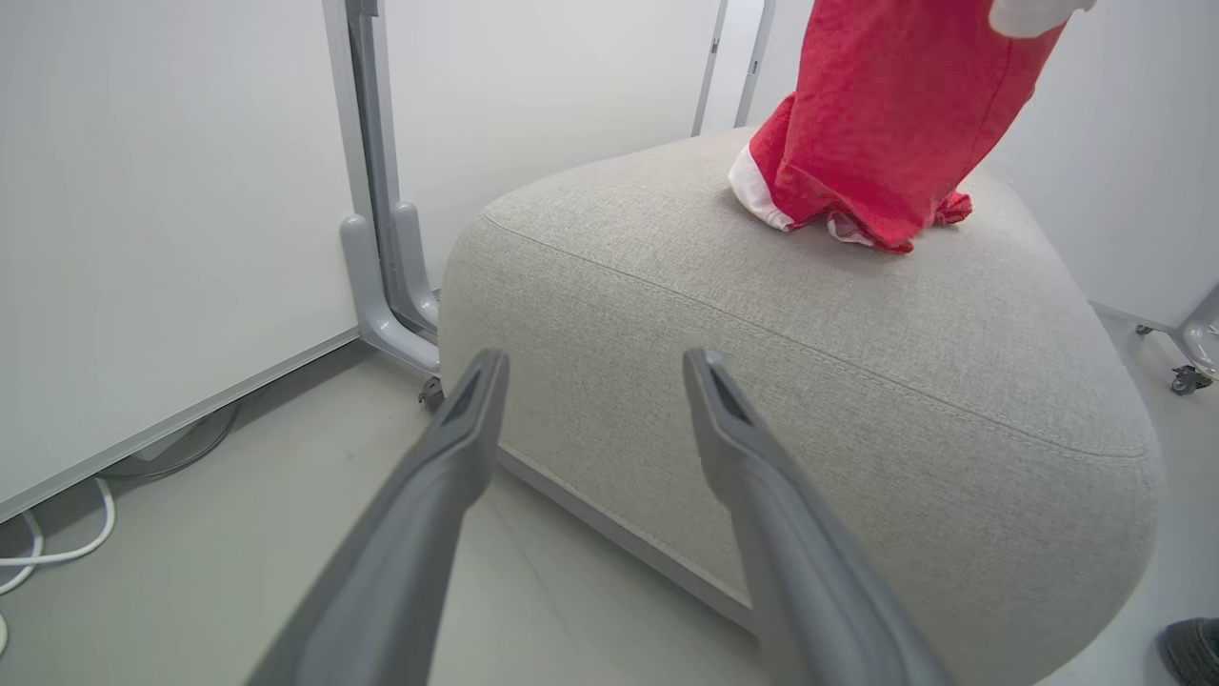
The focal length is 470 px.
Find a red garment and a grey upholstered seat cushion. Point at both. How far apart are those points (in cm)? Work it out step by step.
Red garment: at (899, 110), depth ≈ 29.4 cm
Grey upholstered seat cushion: at (925, 365), depth ≈ 27.2 cm
Difference in the image plane ≈ 16.2 cm
Depth difference = 29.4 − 27.2 = 2.2 cm
Straight-line distance = √(difference in the image plane² + depth difference²) = √(16.2² + 2.2²) = 16.3 cm
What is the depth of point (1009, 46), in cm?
24.9
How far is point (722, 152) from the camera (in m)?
0.586
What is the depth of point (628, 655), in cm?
43.5
